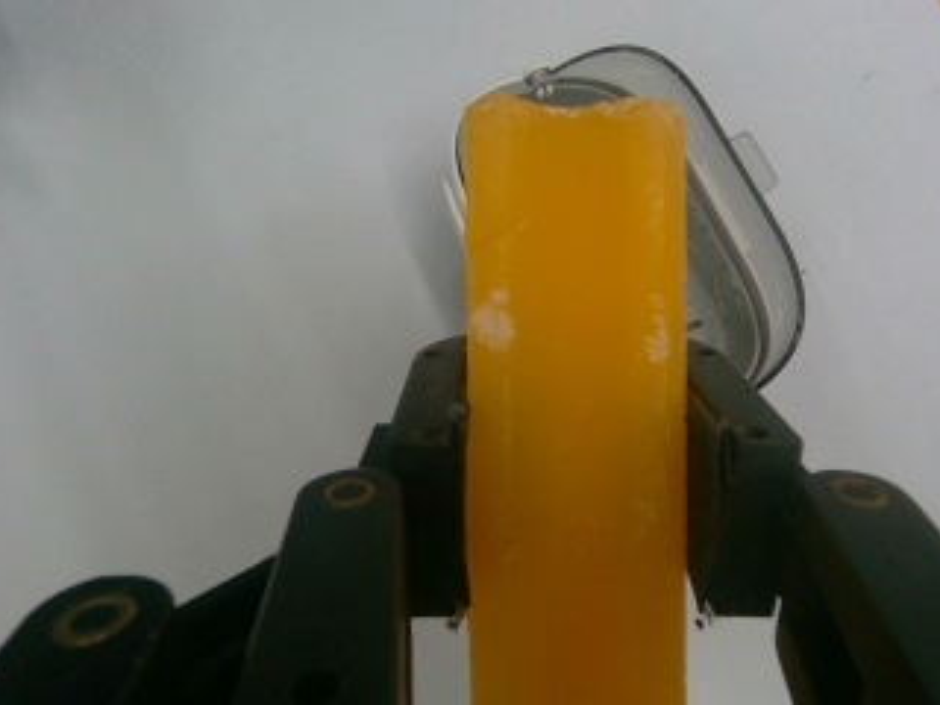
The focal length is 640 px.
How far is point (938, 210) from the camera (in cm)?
26.2
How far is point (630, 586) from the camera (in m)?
0.084
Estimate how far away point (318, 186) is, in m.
0.249
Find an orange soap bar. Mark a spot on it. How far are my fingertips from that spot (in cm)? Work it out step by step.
Where the fingertips would meet: at (560, 389), depth: about 11.2 cm
Orange soap bar: at (574, 503), depth: about 8.4 cm
Ahead = object depth - fingertip depth = 8.4 - 11.2 = -2.8 cm
Right of the fingertips: about 0.0 cm
Down from the fingertips: about 1.3 cm
Distance = sqrt(ahead^2 + right^2 + down^2) = sqrt((-2.8)^2 + 0.0^2 + 1.3^2) = 3.1 cm
